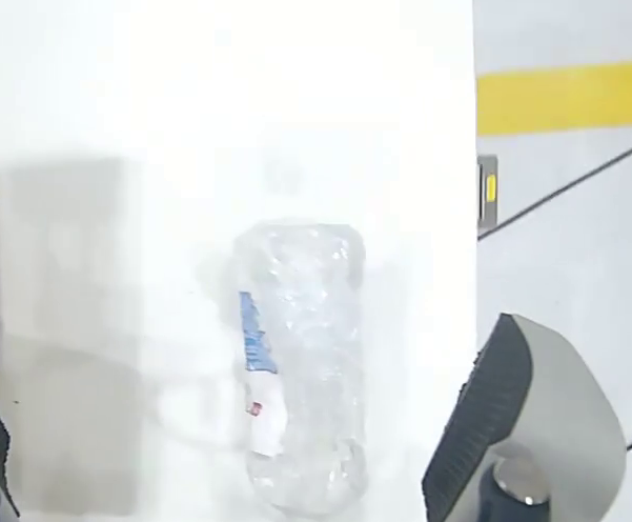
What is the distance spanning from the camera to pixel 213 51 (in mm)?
290

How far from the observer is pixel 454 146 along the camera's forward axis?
0.281 metres

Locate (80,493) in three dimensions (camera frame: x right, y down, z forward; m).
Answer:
(-0.152, 0.152, 0.303)

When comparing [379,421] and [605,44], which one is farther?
[605,44]

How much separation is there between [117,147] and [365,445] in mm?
226

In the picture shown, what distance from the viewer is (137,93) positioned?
11.61 inches

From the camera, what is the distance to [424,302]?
0.284 metres

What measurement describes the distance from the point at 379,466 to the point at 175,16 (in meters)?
0.282

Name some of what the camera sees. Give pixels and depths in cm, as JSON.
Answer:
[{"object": "table", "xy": [139, 59], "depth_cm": 29.4}]

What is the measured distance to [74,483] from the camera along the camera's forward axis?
0.303m

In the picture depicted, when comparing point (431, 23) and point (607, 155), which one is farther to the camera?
point (607, 155)

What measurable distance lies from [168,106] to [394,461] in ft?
0.788

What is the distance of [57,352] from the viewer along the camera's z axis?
0.994 feet

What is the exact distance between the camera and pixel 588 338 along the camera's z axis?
0.871 metres

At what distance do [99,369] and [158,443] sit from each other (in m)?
0.058

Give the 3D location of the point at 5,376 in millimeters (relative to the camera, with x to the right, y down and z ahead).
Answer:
(-203, 78, 306)

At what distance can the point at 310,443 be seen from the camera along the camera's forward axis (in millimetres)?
279

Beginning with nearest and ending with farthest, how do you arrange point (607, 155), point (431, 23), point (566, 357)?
point (566, 357)
point (431, 23)
point (607, 155)
